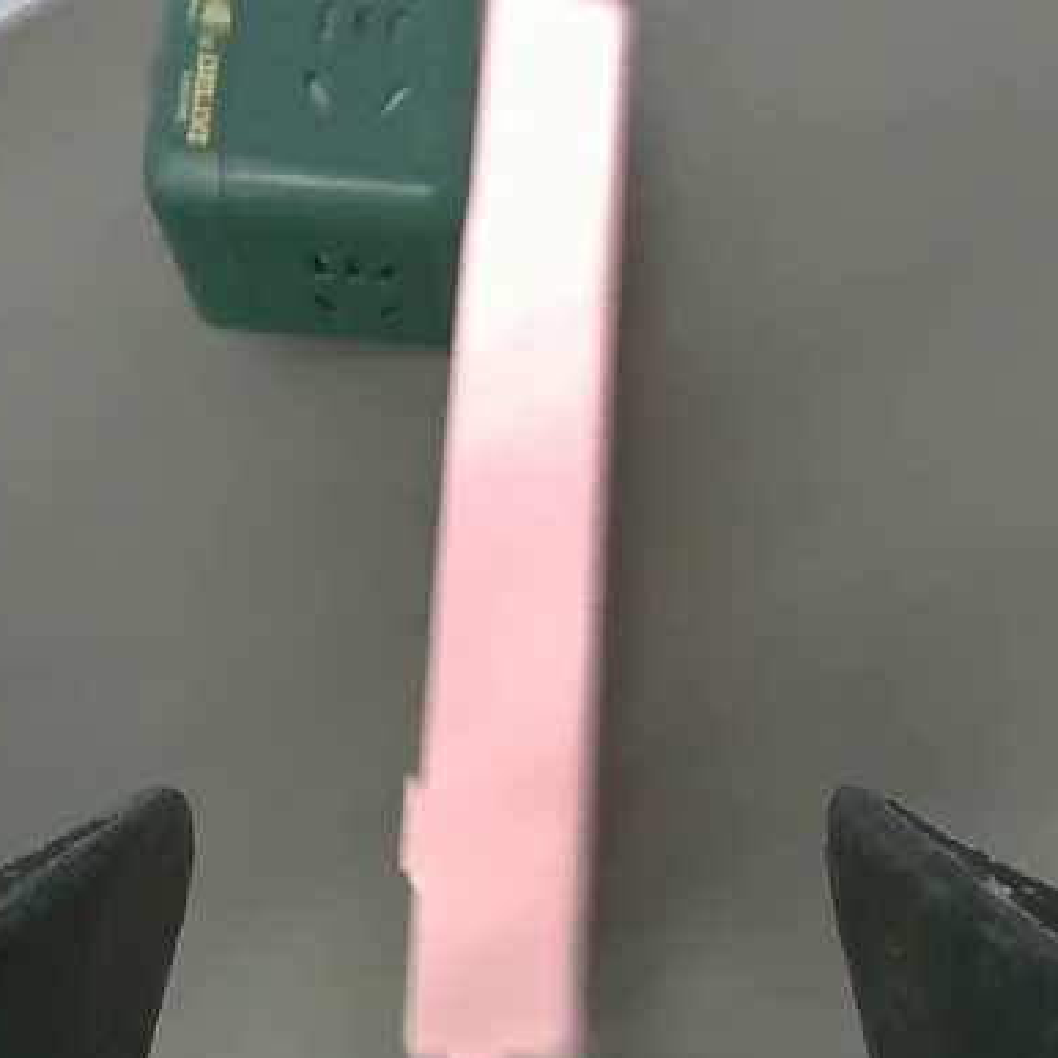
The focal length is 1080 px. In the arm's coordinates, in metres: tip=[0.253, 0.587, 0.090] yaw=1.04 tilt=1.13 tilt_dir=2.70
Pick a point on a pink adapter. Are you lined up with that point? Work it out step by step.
Pink adapter: at (500, 796)
Going straight down, the gripper lands at: (524, 823)
Error right in the picture ≈ -0.003 m
Error up in the picture ≈ 0.004 m
Picture right, in the arm's axes = (cos(yaw), sin(yaw)) = (cos(1.04), sin(1.04)) = (0.506, 0.862)
Picture up, in the arm's axes = (-sin(yaw), cos(yaw)) = (-0.862, 0.506)
Move = error right × picture right + error up × picture up = -0.003 × (0.506, 0.862) + 0.004 × (-0.862, 0.506) = (-0.005, -0.001) m
New position = tip + move = (0.253, 0.587) + (-0.005, -0.001) = (0.248, 0.586) m
Length of the move = √((-0.005)² + (-0.001)²) = 0.005 m
Lined up (within 0.02 m)? 0.005 < 0.02, so yes
